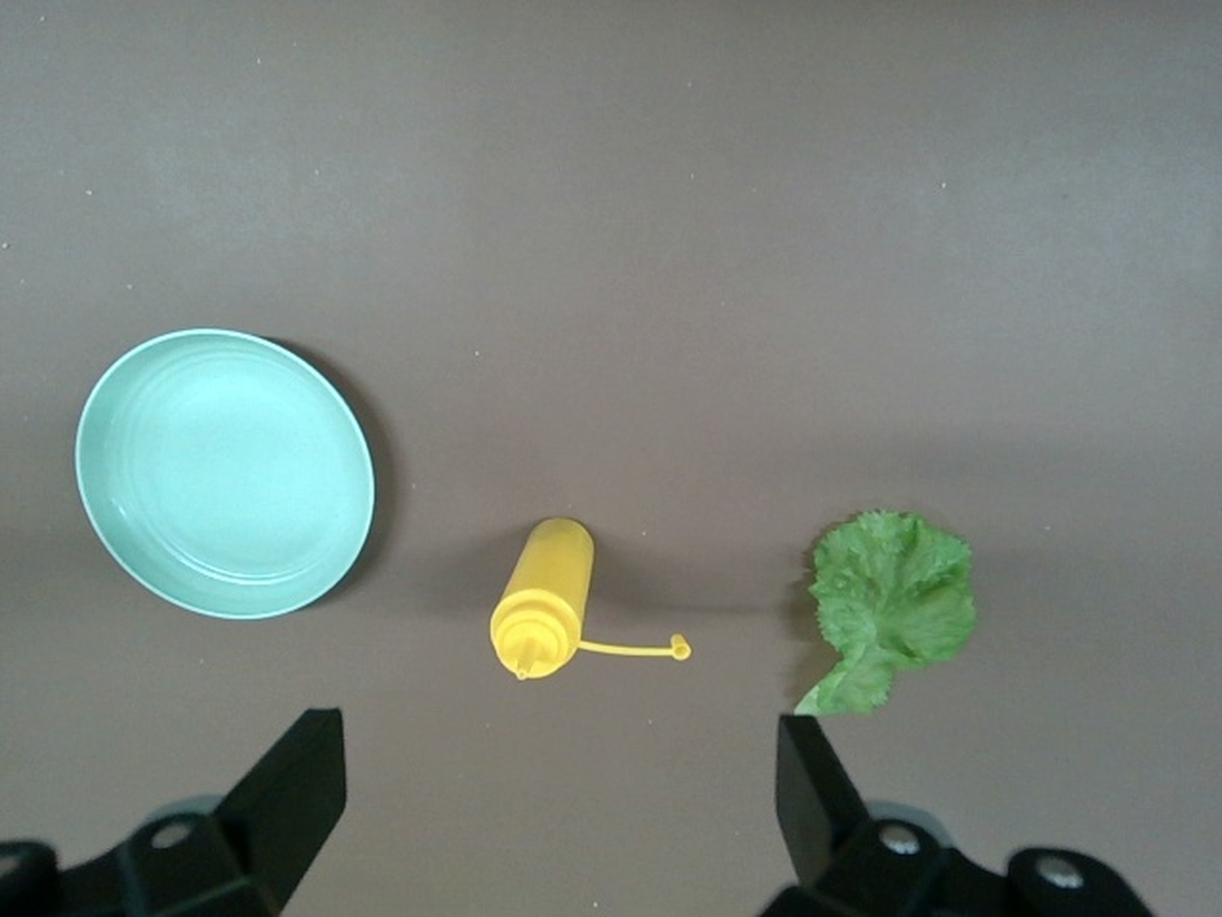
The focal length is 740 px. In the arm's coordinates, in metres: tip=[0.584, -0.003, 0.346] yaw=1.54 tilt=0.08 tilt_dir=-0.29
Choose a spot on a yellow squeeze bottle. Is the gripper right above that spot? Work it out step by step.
Yellow squeeze bottle: pixel (541, 610)
Going straight down, the gripper lands at: (604, 451)
Offset right in the picture ≈ -0.029 m
Offset up in the picture ≈ -0.054 m
Picture right, in the arm's axes = (cos(yaw), sin(yaw)) = (cos(1.54), sin(1.54)) = (0.031, 1.000)
Picture up, in the arm's axes = (-sin(yaw), cos(yaw)) = (-1.000, 0.031)
Move = offset right × picture right + offset up × picture up = -0.029 × (0.031, 1.000) + (-0.054) × (-1.000, 0.031) = (0.053, -0.031) m
Goal = tip + move = (0.584, -0.003) + (0.053, -0.031) = (0.637, -0.034) m
Length of the move = √(0.053² + (-0.031)²) = 0.061 m
Lined up (within 0.02 m)? 0.061 ≥ 0.02, so no
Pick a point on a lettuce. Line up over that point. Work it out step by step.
Lettuce: pixel (898, 610)
Going straight down, the gripper lands at: (604, 451)
Offset right in the picture ≈ 0.204 m
Offset up in the picture ≈ -0.115 m
Picture right, in the arm's axes = (cos(yaw), sin(yaw)) = (cos(1.54), sin(1.54)) = (0.031, 1.000)
Picture up, in the arm's axes = (-sin(yaw), cos(yaw)) = (-1.000, 0.031)
Move = offset right × picture right + offset up × picture up = 0.204 × (0.031, 1.000) + (-0.115) × (-1.000, 0.031) = (0.121, 0.200) m
Goal = tip + move = (0.584, -0.003) + (0.121, 0.200) = (0.705, 0.197) m
Length of the move = √(0.121² + 0.200²) = 0.234 m
Already lined up (within 0.02 m)? 0.234 ≥ 0.02, so no
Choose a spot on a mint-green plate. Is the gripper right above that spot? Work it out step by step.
Mint-green plate: pixel (226, 469)
Going straight down, the gripper lands at: (604, 451)
Offset right in the picture ≈ -0.259 m
Offset up in the picture ≈ -0.008 m
Picture right, in the arm's axes = (cos(yaw), sin(yaw)) = (cos(1.54), sin(1.54)) = (0.031, 1.000)
Picture up, in the arm's axes = (-sin(yaw), cos(yaw)) = (-1.000, 0.031)
Move = offset right × picture right + offset up × picture up = -0.259 × (0.031, 1.000) + (-0.008) × (-1.000, 0.031) = (0.000, -0.259) m
Goal = tip + move = (0.584, -0.003) + (0.000, -0.259) = (0.584, -0.262) m
Length of the move = √(0.000² + (-0.259)²) = 0.259 m
Lined up (within 0.02 m)? 0.259 ≥ 0.02, so no
